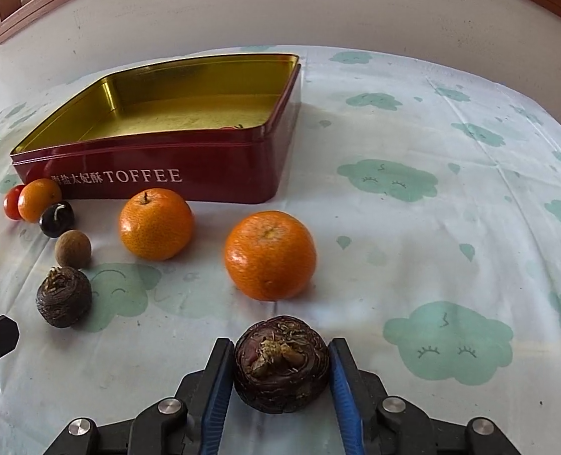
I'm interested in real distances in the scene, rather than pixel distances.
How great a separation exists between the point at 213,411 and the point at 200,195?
5.51 inches

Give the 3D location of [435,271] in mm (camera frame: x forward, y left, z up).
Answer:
(151, -84, -22)

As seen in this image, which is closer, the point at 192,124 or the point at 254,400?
the point at 254,400

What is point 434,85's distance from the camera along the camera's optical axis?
369 mm

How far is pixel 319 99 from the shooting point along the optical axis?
12.02 inches

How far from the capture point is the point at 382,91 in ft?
1.08

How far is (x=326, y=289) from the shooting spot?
0.14 meters

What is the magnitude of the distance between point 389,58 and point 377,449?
0.52 metres

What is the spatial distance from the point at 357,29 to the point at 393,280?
586 millimetres

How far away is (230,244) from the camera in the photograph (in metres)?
0.14

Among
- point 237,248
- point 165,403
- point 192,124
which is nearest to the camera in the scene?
point 165,403

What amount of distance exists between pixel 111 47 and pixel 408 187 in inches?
30.02

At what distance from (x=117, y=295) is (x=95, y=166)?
3.73 inches

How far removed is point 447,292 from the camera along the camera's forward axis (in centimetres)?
14.1

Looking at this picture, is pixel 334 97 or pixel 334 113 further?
pixel 334 97

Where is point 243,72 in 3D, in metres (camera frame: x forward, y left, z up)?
(0.292, 0.038, 0.163)

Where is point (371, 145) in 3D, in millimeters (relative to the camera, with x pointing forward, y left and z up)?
(239, -74, 69)

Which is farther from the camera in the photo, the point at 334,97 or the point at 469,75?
the point at 469,75

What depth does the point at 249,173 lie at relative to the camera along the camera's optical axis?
173mm

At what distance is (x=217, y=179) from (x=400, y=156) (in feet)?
0.47

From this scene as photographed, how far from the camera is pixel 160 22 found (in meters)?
0.55

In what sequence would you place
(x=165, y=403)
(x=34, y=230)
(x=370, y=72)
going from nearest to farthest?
(x=165, y=403) < (x=34, y=230) < (x=370, y=72)

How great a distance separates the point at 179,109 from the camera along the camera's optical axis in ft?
0.99
